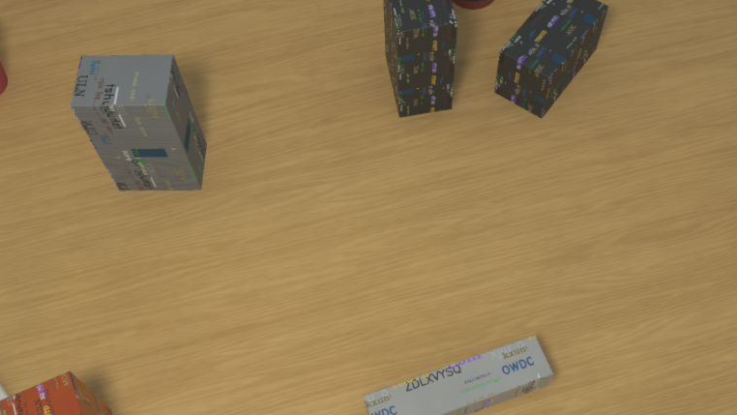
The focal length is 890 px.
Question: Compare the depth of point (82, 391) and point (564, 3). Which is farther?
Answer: point (564, 3)

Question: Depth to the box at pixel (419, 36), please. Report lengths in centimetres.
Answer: 92.9 cm

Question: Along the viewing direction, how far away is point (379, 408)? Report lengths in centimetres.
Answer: 85.1 cm

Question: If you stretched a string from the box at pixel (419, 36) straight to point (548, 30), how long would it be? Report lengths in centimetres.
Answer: 17.2 cm

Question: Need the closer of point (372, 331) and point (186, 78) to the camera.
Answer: point (372, 331)

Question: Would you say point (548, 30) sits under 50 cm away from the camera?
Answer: nope

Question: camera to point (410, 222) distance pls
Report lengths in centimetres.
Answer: 98.8 cm

